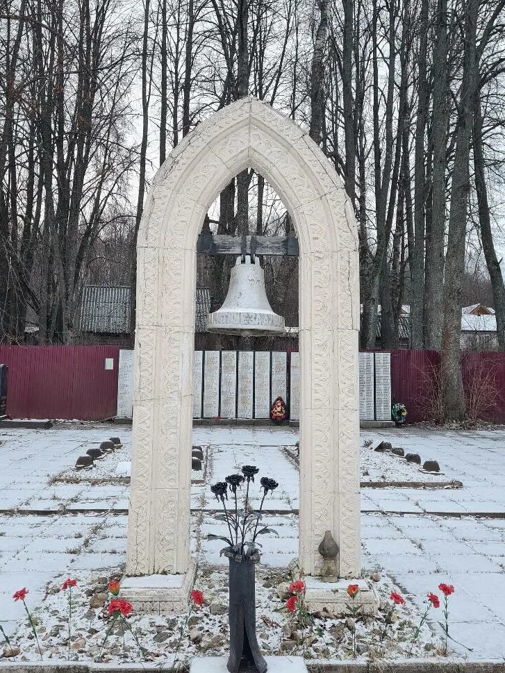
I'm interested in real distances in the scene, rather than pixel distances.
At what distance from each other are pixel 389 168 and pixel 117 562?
13964 millimetres

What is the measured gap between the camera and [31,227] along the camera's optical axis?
52.1 ft

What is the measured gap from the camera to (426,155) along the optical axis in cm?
1685

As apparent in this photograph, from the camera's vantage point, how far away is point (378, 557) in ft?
14.6

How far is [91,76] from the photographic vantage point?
964cm

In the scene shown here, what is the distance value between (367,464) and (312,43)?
40.4ft

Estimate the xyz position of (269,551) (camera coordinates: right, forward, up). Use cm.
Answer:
(14, 456, -181)

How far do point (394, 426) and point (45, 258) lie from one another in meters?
10.8

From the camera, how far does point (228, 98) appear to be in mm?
14993

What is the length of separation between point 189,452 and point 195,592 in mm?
957

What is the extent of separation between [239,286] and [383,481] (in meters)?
4.26

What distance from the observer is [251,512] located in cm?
313

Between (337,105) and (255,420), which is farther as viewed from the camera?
(337,105)

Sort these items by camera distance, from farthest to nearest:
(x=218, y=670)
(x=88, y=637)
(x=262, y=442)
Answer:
(x=262, y=442) > (x=88, y=637) > (x=218, y=670)

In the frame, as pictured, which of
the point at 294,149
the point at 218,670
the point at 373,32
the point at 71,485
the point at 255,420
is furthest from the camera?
the point at 373,32

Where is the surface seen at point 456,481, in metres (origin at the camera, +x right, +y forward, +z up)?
(2.65, 7.01, -1.88)

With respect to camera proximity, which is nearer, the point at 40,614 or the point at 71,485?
the point at 40,614

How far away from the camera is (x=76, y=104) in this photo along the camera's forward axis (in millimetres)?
14075

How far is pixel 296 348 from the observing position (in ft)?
52.3

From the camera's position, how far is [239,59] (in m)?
13.2

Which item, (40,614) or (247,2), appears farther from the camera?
(247,2)

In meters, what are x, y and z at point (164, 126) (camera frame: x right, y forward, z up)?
(-2.56, 15.43, 6.15)

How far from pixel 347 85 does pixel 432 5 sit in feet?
13.9
